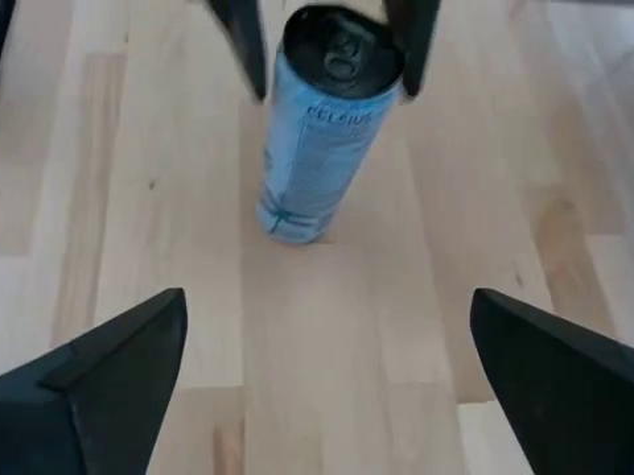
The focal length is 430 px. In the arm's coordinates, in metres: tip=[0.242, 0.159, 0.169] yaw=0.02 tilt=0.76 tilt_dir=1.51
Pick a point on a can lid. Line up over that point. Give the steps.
Can lid: pixel (345, 57)
Going straight down, the gripper lands at: (291, 372)
Gap right in the image: about 0.012 m
Gap up in the image: about 0.110 m
Image right, in the arm's axes = (cos(yaw), sin(yaw)) = (cos(0.02), sin(0.02)) = (1.000, 0.020)
Image up, in the arm's axes = (-sin(yaw), cos(yaw)) = (-0.020, 1.000)
Move = gap right * image right + gap up * image up = 0.012 * (1.000, 0.020) + 0.110 * (-0.020, 1.000) = (0.010, 0.110) m
Target = tip + move = (0.242, 0.159) + (0.010, 0.110) = (0.252, 0.269) m
Length of the move = sqrt(0.010^2 + 0.110^2) = 0.110 m
Already lined up (within 0.02 m)? 0.110 >= 0.02, so no
